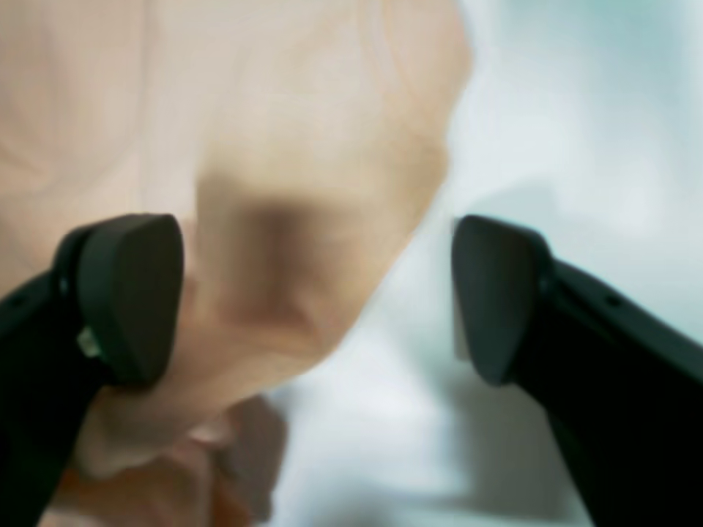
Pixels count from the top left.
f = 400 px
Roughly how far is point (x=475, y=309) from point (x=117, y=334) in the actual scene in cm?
7.2 cm

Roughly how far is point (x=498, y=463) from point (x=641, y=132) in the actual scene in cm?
10.3 cm

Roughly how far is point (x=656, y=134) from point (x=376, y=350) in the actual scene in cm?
9.8 cm

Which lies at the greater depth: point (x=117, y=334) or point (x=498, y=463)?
point (x=498, y=463)

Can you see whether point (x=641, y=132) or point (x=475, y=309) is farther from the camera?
point (x=641, y=132)

